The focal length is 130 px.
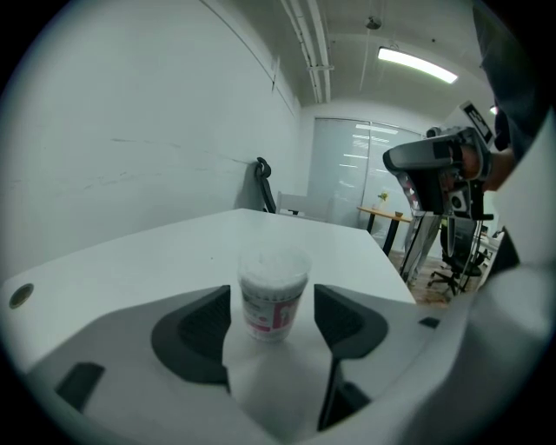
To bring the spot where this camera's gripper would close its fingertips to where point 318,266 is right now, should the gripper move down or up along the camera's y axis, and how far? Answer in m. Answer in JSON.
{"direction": "down", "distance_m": 0.028}

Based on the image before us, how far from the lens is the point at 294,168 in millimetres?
2385

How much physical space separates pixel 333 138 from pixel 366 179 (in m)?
1.020

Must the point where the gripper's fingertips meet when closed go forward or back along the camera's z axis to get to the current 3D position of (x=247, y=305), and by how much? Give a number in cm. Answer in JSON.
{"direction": "back", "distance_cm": 2.5}

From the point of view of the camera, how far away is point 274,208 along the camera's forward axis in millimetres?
1116

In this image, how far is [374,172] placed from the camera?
2.080 meters

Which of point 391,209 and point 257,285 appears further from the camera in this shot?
point 391,209

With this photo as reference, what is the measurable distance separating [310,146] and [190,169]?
241.7cm

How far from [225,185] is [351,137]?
255.5cm

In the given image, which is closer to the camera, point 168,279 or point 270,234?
point 168,279

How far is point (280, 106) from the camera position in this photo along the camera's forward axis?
138.1cm

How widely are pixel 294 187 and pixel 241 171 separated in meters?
1.655

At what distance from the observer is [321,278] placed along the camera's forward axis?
196 mm

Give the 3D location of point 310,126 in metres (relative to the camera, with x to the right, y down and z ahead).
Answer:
(0.672, -1.946, 2.255)

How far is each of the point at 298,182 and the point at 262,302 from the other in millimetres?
2697

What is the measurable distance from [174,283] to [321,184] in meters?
2.684

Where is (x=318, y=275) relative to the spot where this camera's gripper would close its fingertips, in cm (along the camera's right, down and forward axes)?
(6.0, 3.5, 9.3)

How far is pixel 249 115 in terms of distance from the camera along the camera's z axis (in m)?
0.931

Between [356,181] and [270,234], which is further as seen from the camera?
[356,181]

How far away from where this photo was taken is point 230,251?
25.6 cm

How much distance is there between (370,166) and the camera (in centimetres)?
208.3

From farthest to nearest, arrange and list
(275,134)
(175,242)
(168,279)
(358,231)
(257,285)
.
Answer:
(275,134) → (358,231) → (175,242) → (168,279) → (257,285)

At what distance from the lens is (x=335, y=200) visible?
2456 millimetres

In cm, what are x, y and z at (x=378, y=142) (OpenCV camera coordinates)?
(193.8, -153.3, 191.5)

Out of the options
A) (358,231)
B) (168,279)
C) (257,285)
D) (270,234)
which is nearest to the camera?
(257,285)

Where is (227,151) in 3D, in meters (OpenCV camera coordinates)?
(-0.353, -0.502, 0.826)

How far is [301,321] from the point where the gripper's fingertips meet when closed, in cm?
6.1
